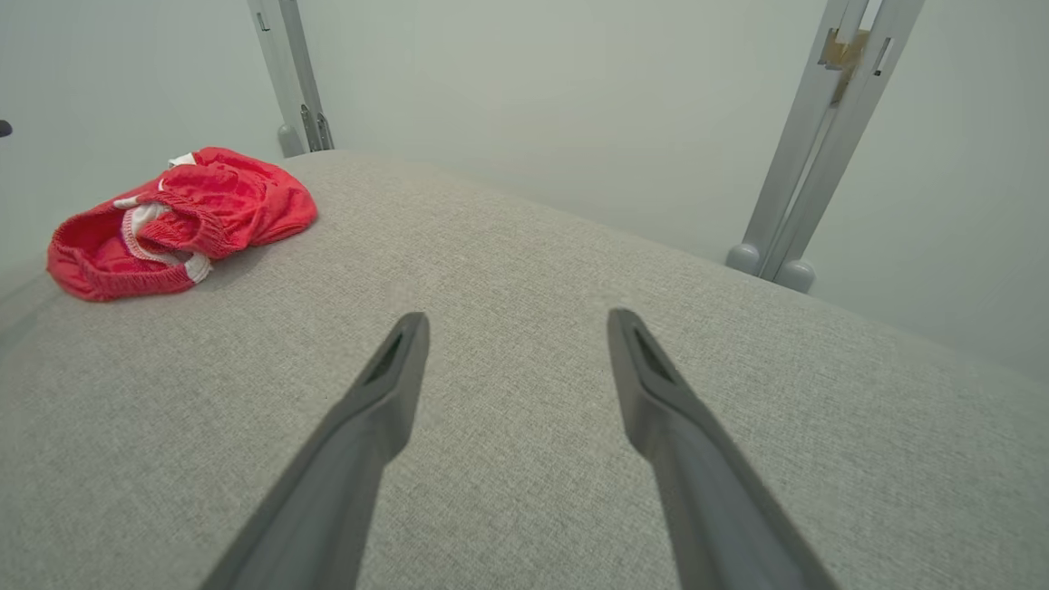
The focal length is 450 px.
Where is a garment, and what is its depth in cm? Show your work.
Location: (225, 202)
Edge pixels: (60, 285), (284, 171)
Apparent span = sqrt((284 - 60)^2 + (285 - 171)^2) = 251 px
Real span: about 19.7 cm
Depth = focal length * real span / apparent span = 450 * 19.7 / 251 = 35.3 cm
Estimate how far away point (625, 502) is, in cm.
19.1
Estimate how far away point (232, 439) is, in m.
0.22
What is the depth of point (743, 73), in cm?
50.5
